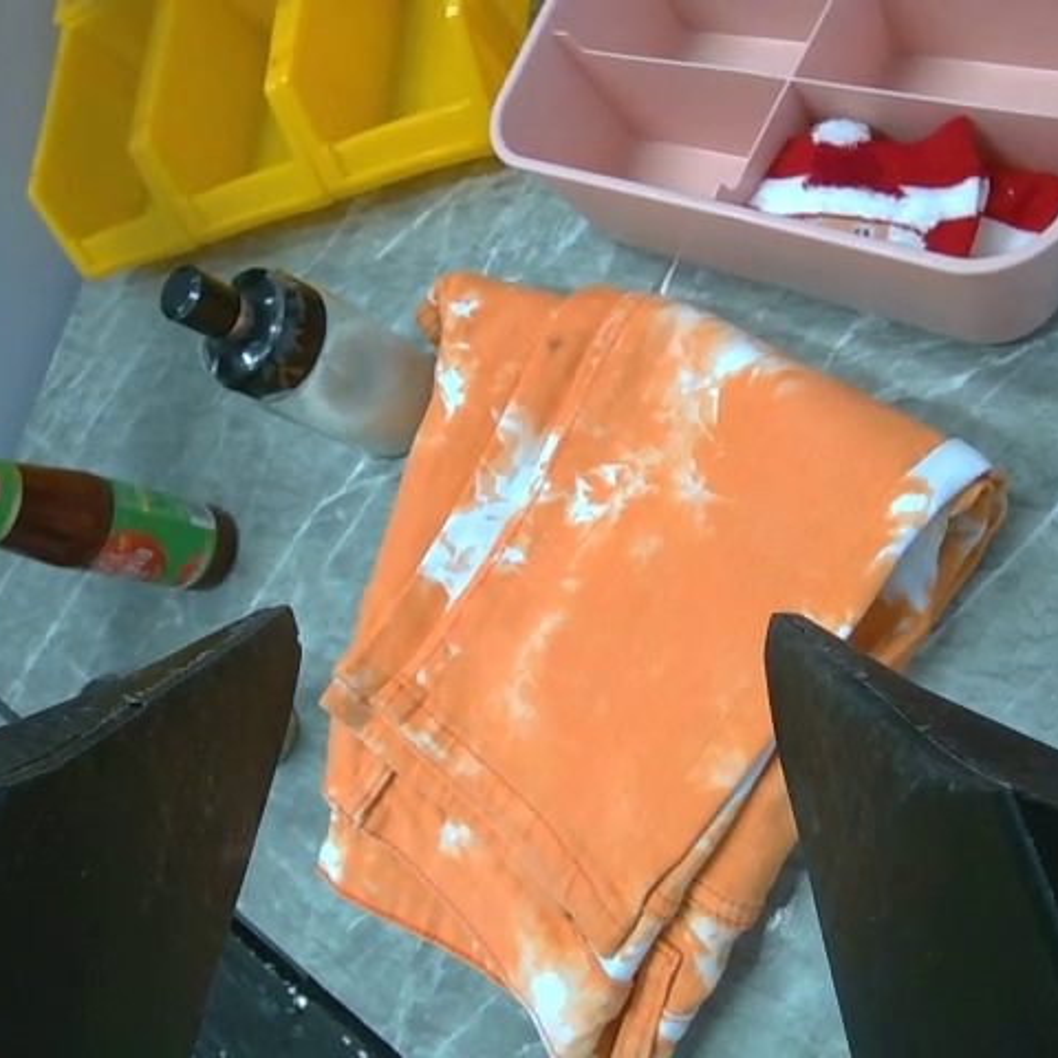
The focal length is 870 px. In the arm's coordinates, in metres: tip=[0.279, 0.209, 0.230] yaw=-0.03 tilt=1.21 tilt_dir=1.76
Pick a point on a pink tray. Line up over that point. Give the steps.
Pink tray: pixel (655, 109)
Going straight down, the gripper lands at: (841, 708)
Gap right in the image ≈ -0.050 m
Gap up in the image ≈ 0.267 m
Image right, in the arm's axes = (cos(yaw), sin(yaw)) = (cos(-0.03), sin(-0.03)) = (1.000, -0.030)
Image up, in the arm's axes = (-sin(yaw), cos(yaw)) = (0.030, 1.000)
Move = gap right × image right + gap up × image up = -0.050 × (1.000, -0.030) + 0.267 × (0.030, 1.000) = (-0.042, 0.269) m
New position = tip + move = (0.279, 0.209) + (-0.042, 0.269) = (0.237, 0.478) m
Length of the move = √((-0.042)² + 0.269²) = 0.272 m
Lined up to begin with (within 0.02 m)? 0.272 ≥ 0.02, so no
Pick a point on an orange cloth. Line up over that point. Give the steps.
Orange cloth: pixel (635, 483)
Going straight down, the gripper lands at: (841, 708)
Gap right in the image ≈ -0.067 m
Gap up in the image ≈ 0.091 m
Image right, in the arm's axes = (cos(yaw), sin(yaw)) = (cos(-0.03), sin(-0.03)) = (1.000, -0.030)
Image up, in the arm's axes = (-sin(yaw), cos(yaw)) = (0.030, 1.000)
Move = gap right × image right + gap up × image up = -0.067 × (1.000, -0.030) + 0.091 × (0.030, 1.000) = (-0.064, 0.093) m
New position = tip + move = (0.279, 0.209) + (-0.064, 0.093) = (0.215, 0.302) m
Length of the move = √((-0.064)² + 0.093²) = 0.113 m
Lined up to begin with (within 0.02 m)? 0.113 ≥ 0.02, so no
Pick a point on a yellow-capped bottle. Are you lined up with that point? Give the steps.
Yellow-capped bottle: pixel (71, 519)
Going straight down, the gripper lands at: (841, 708)
Gap right in the image ≈ -0.345 m
Gap up in the image ≈ 0.098 m
Image right, in the arm's axes = (cos(yaw), sin(yaw)) = (cos(-0.03), sin(-0.03)) = (1.000, -0.030)
Image up, in the arm's axes = (-sin(yaw), cos(yaw)) = (0.030, 1.000)
Move = gap right × image right + gap up × image up = -0.345 × (1.000, -0.030) + 0.098 × (0.030, 1.000) = (-0.342, 0.108) m
New position = tip + move = (0.279, 0.209) + (-0.342, 0.108) = (-0.063, 0.317) m
Length of the move = √((-0.342)² + 0.108²) = 0.359 m
Lined up (within 0.02 m)? 0.359 ≥ 0.02, so no
